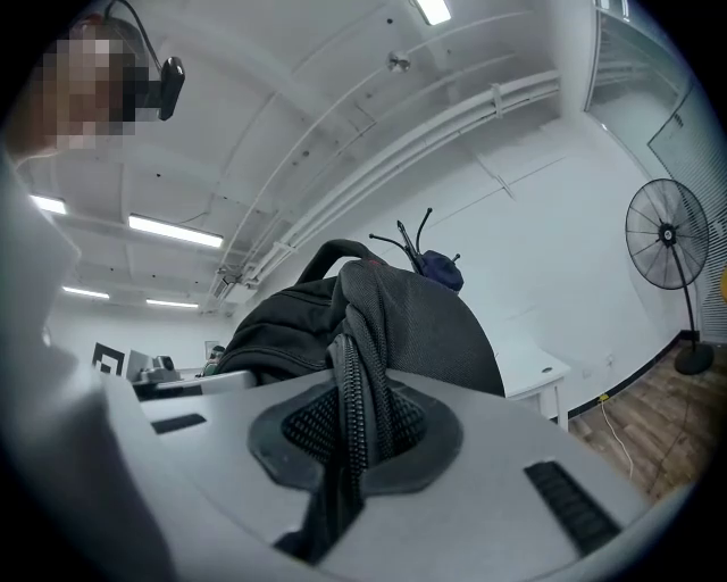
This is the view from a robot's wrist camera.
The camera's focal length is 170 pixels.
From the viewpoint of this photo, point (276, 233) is 2.82 metres away.
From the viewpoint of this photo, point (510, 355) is 1.08 metres away.
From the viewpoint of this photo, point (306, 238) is 2.14 metres away.
